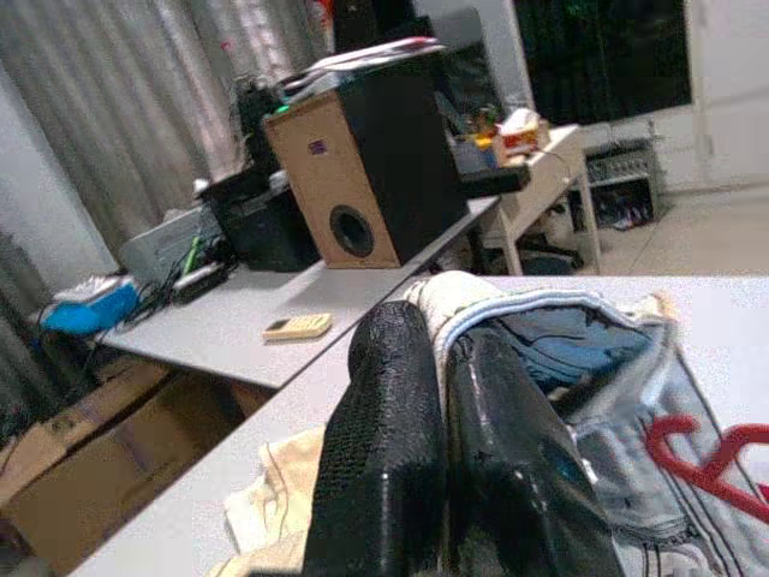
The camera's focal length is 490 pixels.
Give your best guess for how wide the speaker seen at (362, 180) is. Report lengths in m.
Around 0.307 m

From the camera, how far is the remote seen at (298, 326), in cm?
Around 78.3 cm

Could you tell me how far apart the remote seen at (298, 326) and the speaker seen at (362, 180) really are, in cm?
Around 27.0 cm

